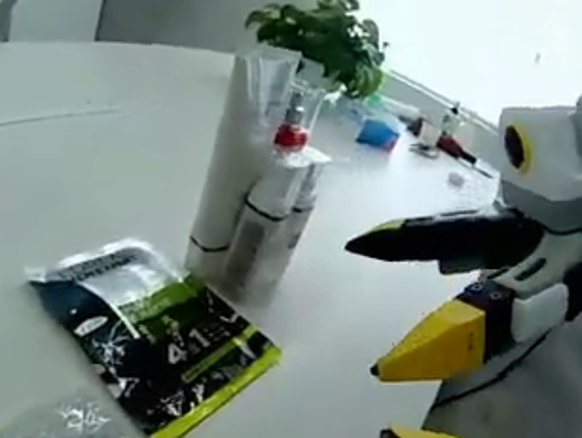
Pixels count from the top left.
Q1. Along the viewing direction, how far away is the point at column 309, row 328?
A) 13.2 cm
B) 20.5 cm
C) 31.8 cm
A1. C

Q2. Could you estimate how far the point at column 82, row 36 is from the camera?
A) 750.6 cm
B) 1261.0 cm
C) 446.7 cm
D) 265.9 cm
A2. D

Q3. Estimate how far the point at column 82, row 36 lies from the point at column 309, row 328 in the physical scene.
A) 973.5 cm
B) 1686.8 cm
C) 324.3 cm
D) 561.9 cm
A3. C

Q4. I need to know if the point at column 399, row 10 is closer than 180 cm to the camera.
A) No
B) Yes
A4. A

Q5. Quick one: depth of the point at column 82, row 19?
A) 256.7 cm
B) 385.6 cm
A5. A

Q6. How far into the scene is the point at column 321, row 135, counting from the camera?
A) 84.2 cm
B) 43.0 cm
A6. A

